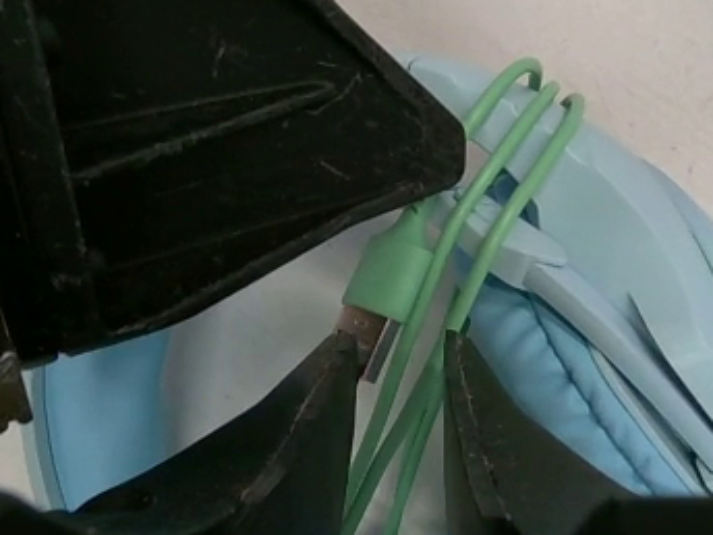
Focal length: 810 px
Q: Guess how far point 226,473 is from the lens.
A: It's 86 millimeters away.
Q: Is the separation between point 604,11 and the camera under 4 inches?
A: nope
